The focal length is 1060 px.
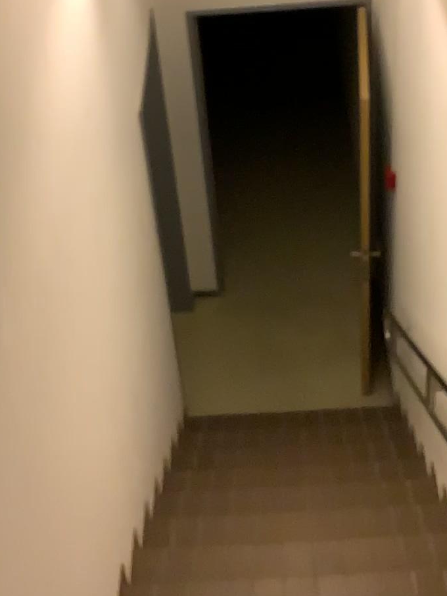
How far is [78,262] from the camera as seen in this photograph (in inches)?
128

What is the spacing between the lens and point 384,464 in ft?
15.7

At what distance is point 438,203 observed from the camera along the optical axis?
386 centimetres

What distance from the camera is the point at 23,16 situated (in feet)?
8.88

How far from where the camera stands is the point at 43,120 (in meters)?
2.88

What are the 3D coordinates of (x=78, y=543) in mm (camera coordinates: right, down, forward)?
(-394, 667, 2987)

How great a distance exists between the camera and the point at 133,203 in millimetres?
4566

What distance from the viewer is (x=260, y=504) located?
14.2ft

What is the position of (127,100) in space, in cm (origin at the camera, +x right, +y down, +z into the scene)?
(-41, -85, 452)

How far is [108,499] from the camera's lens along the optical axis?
3444mm

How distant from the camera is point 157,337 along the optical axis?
4.88m
